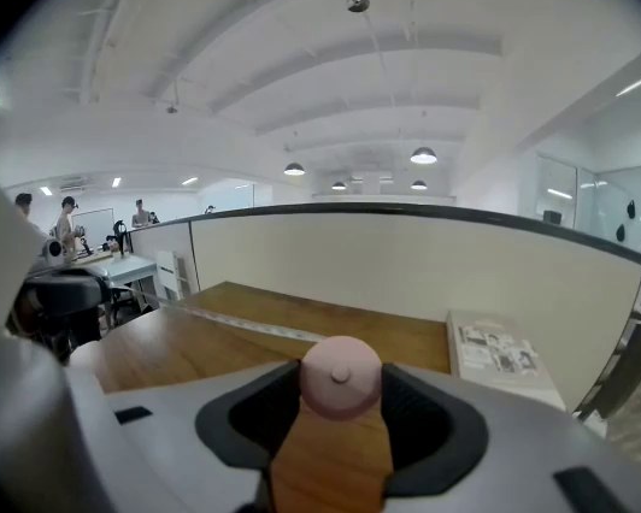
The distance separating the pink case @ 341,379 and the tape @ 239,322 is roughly 40.3 centimeters.
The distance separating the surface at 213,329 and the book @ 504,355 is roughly 60.4 centimeters.
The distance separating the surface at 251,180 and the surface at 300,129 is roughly 183.8 centimeters.
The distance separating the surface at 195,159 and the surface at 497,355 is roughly 493.8 centimeters.
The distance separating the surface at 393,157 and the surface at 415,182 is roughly 102.9 centimeters.
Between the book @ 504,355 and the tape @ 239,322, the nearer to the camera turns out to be the book.
